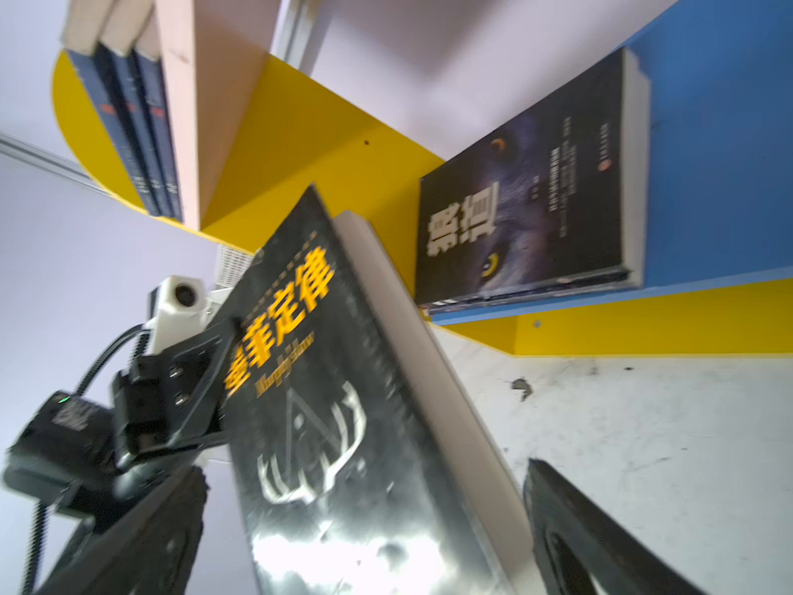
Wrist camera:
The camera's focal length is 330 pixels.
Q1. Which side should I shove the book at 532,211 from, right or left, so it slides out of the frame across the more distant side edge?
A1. Right.

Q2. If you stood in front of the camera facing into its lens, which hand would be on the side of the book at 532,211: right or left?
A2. Left.

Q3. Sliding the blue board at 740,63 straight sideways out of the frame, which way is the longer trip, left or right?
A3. Left.

